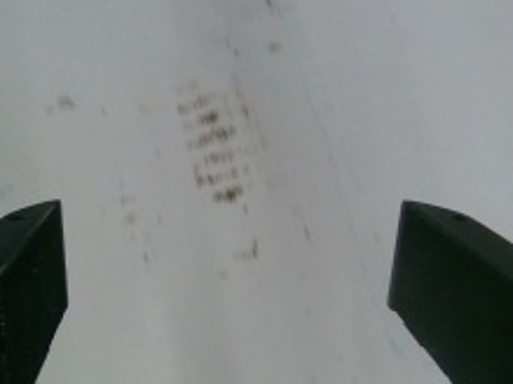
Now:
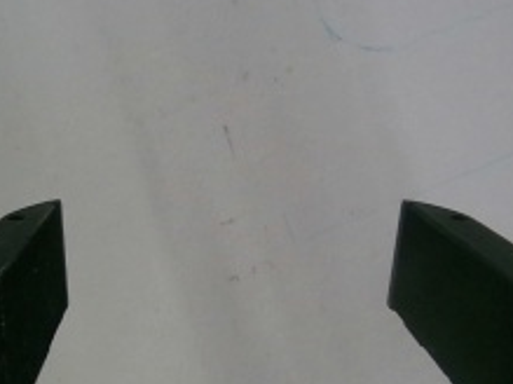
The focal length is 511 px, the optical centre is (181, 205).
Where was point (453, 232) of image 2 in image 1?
on the gripper
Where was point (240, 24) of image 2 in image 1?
[311, 330]
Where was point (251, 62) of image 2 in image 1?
[320, 367]
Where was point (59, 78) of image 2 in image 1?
[140, 367]
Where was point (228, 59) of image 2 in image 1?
[298, 363]
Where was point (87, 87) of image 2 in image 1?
[165, 378]
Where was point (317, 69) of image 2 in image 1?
[381, 379]
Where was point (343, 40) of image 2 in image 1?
[406, 354]
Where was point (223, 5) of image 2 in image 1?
[297, 311]
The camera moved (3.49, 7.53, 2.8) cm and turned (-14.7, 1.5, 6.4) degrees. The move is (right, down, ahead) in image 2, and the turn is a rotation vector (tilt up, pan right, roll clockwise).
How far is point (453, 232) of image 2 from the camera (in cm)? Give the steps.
Match in image 1: it moves with the camera, so can't triangulate
Estimated depth ~ 8.6 cm
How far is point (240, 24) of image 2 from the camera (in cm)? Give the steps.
Match in image 1: (311, 330)
Lens distortion: small
With the camera's turn undone = (311, 330) rotated by (14.7, -1.5, -6.4) degrees = (299, 182)
Parallax in y = 182 - 24 = 158 px
Pixels from centre = 182 - 205 = -23 px
Depth = (focal length * move down - pixels from centre * move ahead) / parallax = (511 * 7.53 - (-23) * 2.8) / 158 = (3847.83 - (-64.4)) / 158 = 3912.23 / 158 = 24.8 cm
